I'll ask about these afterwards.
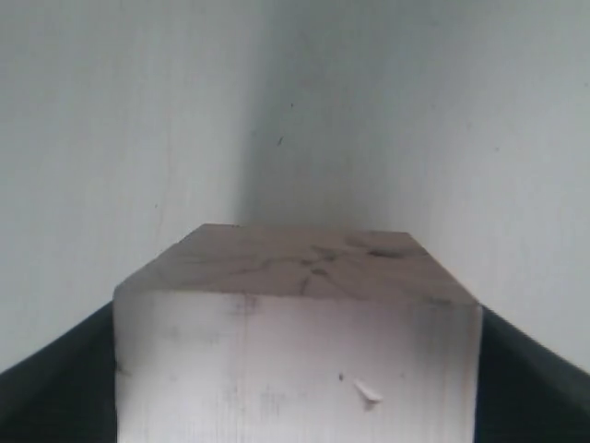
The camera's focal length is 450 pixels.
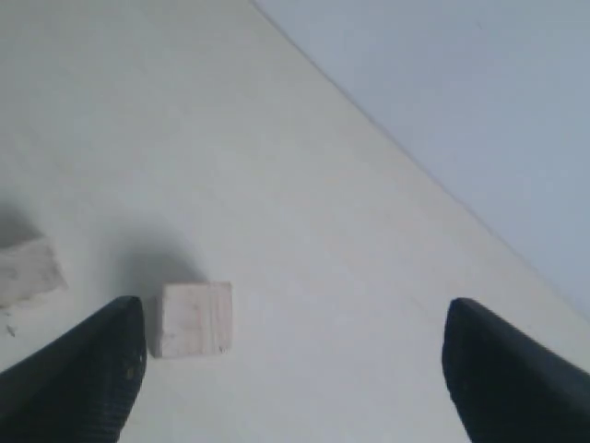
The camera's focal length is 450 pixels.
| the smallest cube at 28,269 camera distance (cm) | 30.6 |
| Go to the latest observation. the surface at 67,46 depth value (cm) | 40.9 |
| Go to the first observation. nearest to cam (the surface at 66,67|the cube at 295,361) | cube at 295,361 |
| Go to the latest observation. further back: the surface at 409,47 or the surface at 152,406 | surface at 409,47 |
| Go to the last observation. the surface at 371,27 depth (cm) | 42.3 |
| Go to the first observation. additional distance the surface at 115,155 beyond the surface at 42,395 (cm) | 15.0 |
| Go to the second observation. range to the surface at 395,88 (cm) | 45.8 |
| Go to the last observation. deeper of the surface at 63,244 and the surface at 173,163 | surface at 173,163 |
